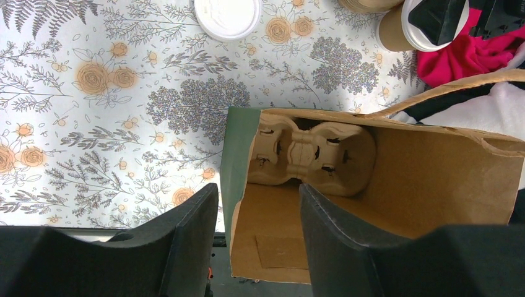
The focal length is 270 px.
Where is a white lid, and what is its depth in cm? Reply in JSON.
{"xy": [228, 18], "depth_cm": 37.2}
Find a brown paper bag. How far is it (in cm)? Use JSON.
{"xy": [445, 179], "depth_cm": 25.5}
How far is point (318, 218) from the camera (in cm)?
9.7
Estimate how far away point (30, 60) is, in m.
0.36
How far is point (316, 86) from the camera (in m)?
0.44
